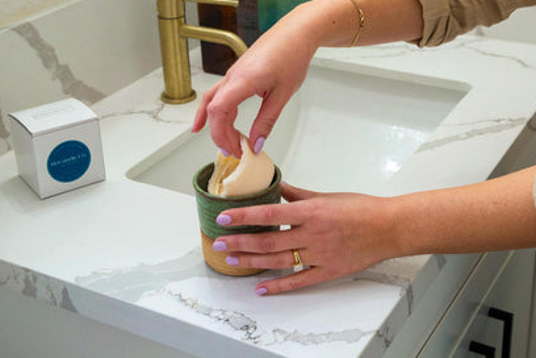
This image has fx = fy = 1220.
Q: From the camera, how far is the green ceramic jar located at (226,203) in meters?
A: 1.08 m
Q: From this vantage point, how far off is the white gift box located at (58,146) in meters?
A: 1.23 m
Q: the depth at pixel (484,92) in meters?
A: 1.49 m
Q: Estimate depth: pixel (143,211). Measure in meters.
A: 1.23 m
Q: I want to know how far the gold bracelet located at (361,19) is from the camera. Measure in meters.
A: 1.27 m
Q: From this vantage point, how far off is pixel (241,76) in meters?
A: 1.13 m
